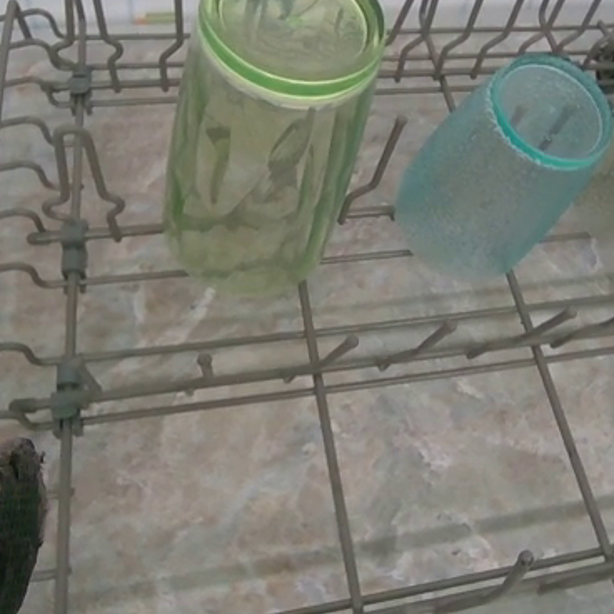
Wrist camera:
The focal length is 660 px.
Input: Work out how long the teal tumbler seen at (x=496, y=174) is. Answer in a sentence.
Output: From one end to the other, the teal tumbler seen at (x=496, y=174) is roughly 11.3 centimeters.
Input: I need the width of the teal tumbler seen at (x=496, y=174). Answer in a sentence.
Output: From the image, the width of the teal tumbler seen at (x=496, y=174) is estimated at 6.5 centimeters.
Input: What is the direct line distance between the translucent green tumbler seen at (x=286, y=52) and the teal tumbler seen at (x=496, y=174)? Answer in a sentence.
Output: The Euclidean distance from the translucent green tumbler seen at (x=286, y=52) to the teal tumbler seen at (x=496, y=174) measures 10.5 centimeters.
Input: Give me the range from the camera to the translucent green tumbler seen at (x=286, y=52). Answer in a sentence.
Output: The camera's distance to the translucent green tumbler seen at (x=286, y=52) comes out to 20.5 centimeters.
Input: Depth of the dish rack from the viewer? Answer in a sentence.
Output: The dish rack appears at a camera distance of 31.3 centimeters.
